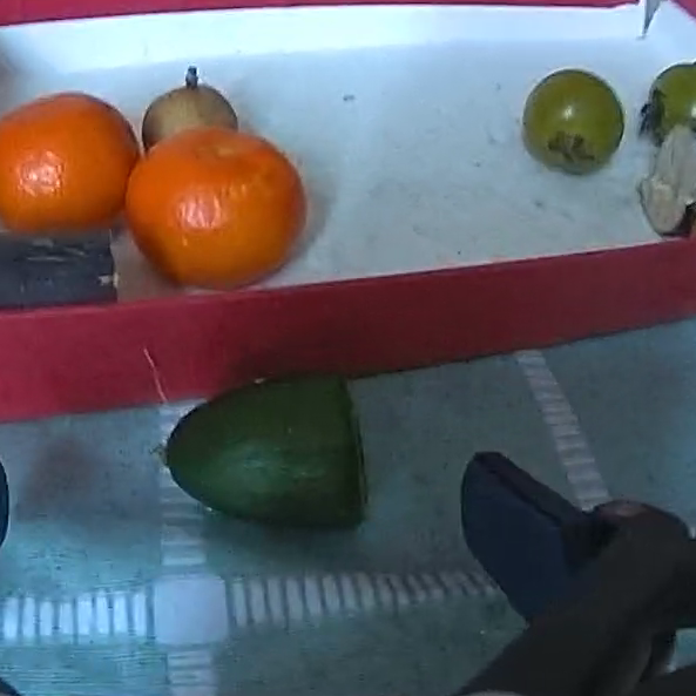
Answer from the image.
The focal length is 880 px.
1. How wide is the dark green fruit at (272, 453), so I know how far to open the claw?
37 millimeters
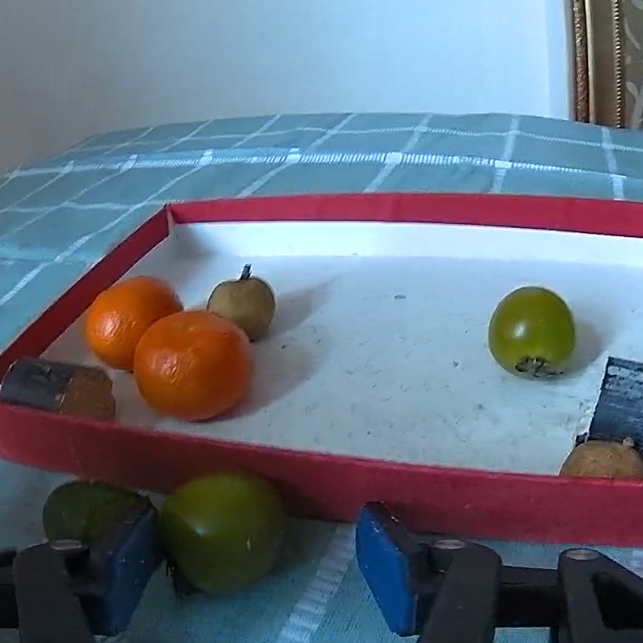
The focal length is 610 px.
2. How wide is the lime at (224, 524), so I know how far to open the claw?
33 millimeters
